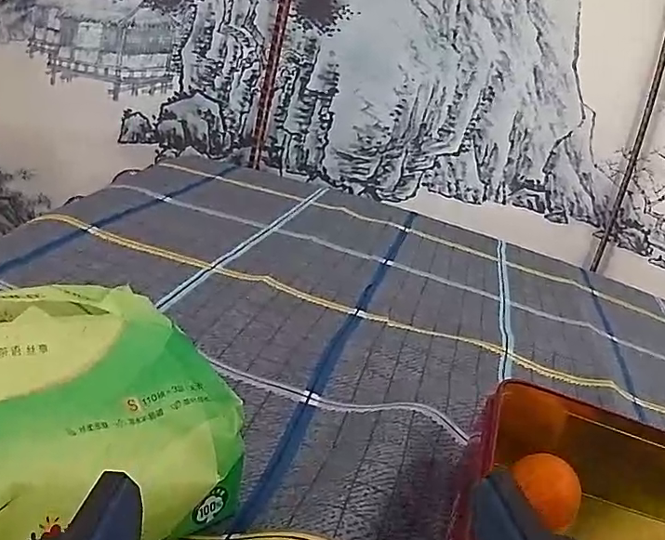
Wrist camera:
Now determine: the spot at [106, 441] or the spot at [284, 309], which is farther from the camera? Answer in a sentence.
Checking the spot at [106, 441] against the spot at [284, 309], the farther from the camera turns out to be the spot at [284, 309].
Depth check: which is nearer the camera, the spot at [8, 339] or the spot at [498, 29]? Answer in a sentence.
Comparing how far the spot at [8, 339] and the spot at [498, 29] are from the camera, the nearer is the spot at [8, 339].
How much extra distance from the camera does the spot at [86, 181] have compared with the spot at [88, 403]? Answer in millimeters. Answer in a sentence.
The camera's distance to the spot at [86, 181] is greater than its distance to the spot at [88, 403] by 645mm.
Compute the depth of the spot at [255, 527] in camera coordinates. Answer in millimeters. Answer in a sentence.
Looking through the camera, the spot at [255, 527] is about 182mm away.
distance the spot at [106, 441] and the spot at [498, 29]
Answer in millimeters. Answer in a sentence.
The distance from the spot at [106, 441] to the spot at [498, 29] is 683mm.
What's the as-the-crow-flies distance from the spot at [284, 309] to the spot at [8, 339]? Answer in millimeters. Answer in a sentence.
The spot at [284, 309] and the spot at [8, 339] are 218mm apart.
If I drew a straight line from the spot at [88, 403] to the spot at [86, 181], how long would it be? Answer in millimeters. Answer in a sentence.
From the spot at [88, 403] to the spot at [86, 181] it is 731mm.
